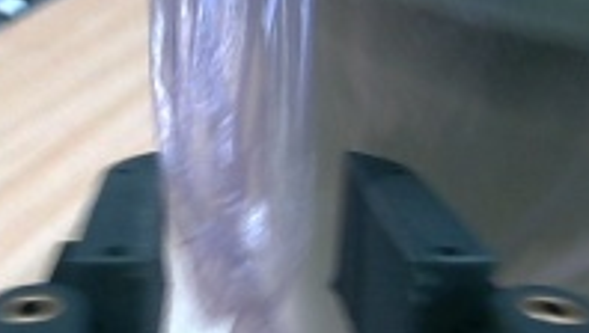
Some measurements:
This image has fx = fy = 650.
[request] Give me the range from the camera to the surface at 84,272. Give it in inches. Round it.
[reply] 3 inches
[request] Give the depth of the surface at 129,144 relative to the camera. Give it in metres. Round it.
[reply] 0.36 metres
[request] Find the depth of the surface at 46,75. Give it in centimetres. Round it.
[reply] 41 centimetres
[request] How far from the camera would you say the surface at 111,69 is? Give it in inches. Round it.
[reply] 17 inches
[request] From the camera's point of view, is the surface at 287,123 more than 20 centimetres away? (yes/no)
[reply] no
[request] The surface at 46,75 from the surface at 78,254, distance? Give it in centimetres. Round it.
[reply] 37 centimetres
